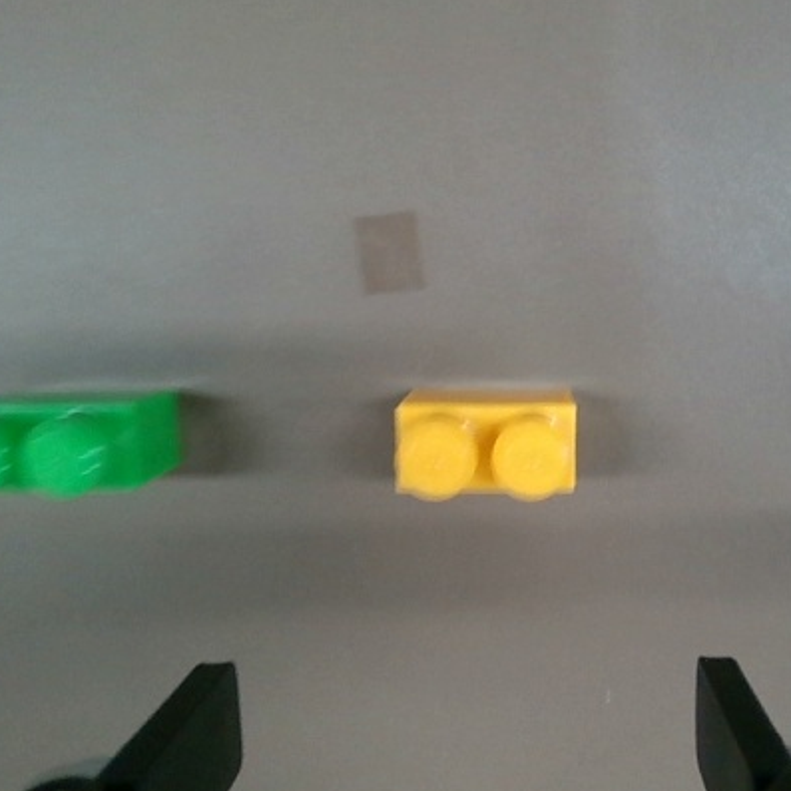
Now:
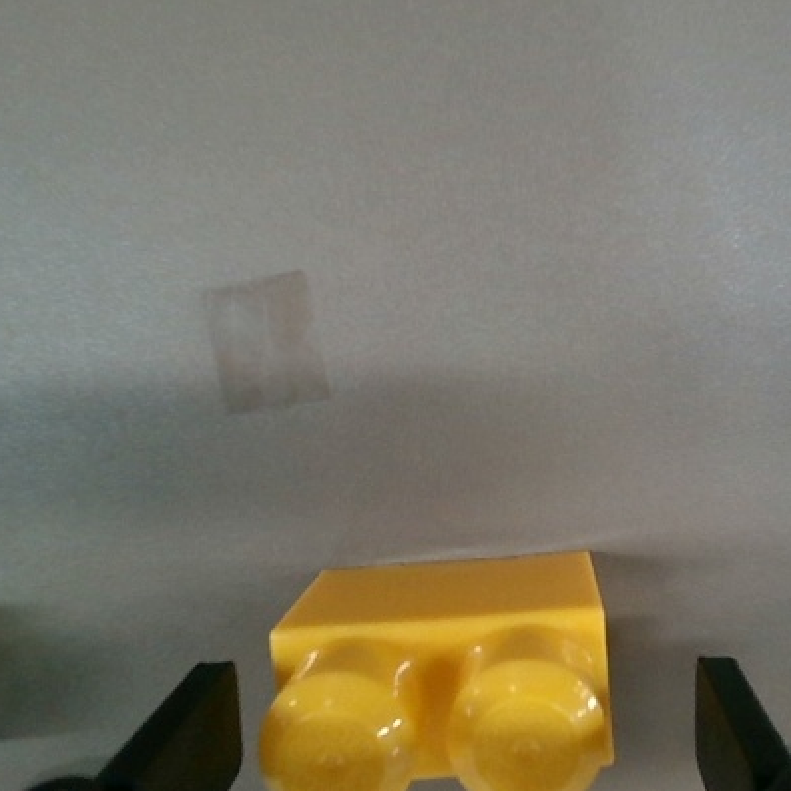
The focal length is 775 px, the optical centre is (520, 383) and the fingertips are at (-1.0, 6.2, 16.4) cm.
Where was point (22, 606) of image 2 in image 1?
[236, 397]
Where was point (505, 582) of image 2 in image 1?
[521, 397]
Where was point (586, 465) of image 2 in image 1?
[573, 338]
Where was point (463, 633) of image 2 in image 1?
[499, 413]
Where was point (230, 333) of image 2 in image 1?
[369, 245]
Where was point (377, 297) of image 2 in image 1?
[457, 231]
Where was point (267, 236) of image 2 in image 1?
[394, 189]
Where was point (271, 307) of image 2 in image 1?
[394, 232]
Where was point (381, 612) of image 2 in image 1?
[455, 400]
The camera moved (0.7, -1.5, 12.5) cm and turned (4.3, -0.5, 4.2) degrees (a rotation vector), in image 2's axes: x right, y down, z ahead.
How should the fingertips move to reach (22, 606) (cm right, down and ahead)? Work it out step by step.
In image 1: (236, 397)
Lens distortion: small
With the camera's turn undone = (236, 397) rotated by (-4.3, 0.5, -4.2) degrees = (246, 476)
Shift in x = 246 − 22 = 224 px
Pixels from centre = 246 − 520 = -274 px
Depth = (focal length × move right − pixels from centre × move ahead) / shift = (775 × 0.7 − (-274) × 12.5) / 224 = (542.5 − (-3425)) / 224 = 3967.5 / 224 = 17.7 cm
Right of the camera ≈ -11.5 cm
Down from the camera ≈ 5.2 cm
Offset = (right, down, depth) − fingertips = (-11.5, 5.2, 17.7) − (-1.0, 6.2, 16.4) = (-10.5, -1.0, 1.3) cm
Would the fingertips close on that exact spot? no
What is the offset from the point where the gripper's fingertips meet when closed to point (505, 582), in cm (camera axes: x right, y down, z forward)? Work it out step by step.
In image 1: (521, 397)
Lens distortion: small
With the camera's turn undone = (521, 397) rotated by (-4.3, 0.5, -4.2) degrees = (531, 455)
Shift in y = 455 − 582 = -127 px
Pixels from centre = 455 − 383 = 72 px
Depth = (focal length × move down − pixels from centre × move ahead) / shift = (775 × (-1.5) − 72 × 12.5) / (-127) = (-1162.5 − 900) / (-127) = -2062.5 / (-127) = 16.2 cm
Right of the camera = (x − centre x) × depth / focal length = (505 − 520) × 16.2 / 775 = -0.3 cm
Down from the camera = (y − centre y) × depth / focal length = (582 − 383) × 16.2 / 775 = 4.2 cm
Offset = (right, down, depth) − fingertips = (-0.3, 4.2, 16.2) − (-1.0, 6.2, 16.4) = (0.7, -2.0, -0.2) cm
Would the fingertips close on that exact spot? no
